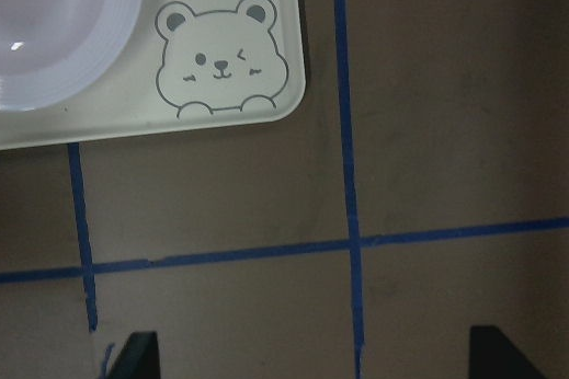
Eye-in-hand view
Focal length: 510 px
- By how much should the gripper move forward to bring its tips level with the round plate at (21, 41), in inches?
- Roughly 11.2 inches ahead of the tips.
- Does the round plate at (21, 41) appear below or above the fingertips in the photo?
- The round plate at (21, 41) appears above the fingertips in the photo.
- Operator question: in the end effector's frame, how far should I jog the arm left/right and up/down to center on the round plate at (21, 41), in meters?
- The gripper should go 0.228 meters to the left and 0.131 meters up.
